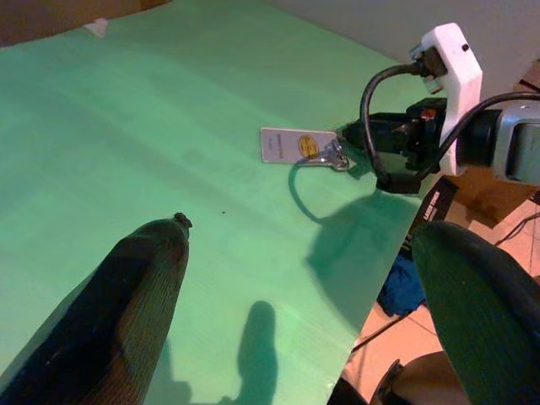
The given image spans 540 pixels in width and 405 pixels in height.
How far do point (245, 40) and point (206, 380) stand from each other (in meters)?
0.468

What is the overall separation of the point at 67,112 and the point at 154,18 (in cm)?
25.1

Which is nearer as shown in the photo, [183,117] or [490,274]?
[490,274]

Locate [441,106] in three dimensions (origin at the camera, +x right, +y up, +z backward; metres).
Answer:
(0.141, 0.085, -0.280)

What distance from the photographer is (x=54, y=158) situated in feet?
0.956

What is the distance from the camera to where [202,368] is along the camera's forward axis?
0.672 feet

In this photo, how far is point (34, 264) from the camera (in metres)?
0.229

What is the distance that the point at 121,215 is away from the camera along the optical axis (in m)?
0.266

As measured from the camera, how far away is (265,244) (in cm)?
27.4

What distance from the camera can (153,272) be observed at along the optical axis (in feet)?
0.235

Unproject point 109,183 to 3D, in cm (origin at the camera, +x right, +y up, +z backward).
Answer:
(-13.8, 2.1, -28.5)

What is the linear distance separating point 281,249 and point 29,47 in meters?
0.385

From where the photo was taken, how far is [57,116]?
32.6 cm

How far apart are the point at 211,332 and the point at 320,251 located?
10.9 centimetres

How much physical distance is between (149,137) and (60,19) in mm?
239

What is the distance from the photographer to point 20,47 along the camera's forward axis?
0.389 m

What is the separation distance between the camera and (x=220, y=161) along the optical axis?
0.326 metres

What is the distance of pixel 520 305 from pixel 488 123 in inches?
9.60

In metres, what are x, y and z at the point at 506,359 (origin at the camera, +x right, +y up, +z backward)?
(0.043, -0.028, -0.063)

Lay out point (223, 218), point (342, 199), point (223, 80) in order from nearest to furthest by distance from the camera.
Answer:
point (223, 218), point (342, 199), point (223, 80)

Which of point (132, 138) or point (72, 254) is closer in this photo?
point (72, 254)

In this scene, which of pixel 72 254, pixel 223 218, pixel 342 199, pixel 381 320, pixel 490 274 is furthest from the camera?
pixel 381 320

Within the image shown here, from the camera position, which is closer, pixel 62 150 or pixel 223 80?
pixel 62 150
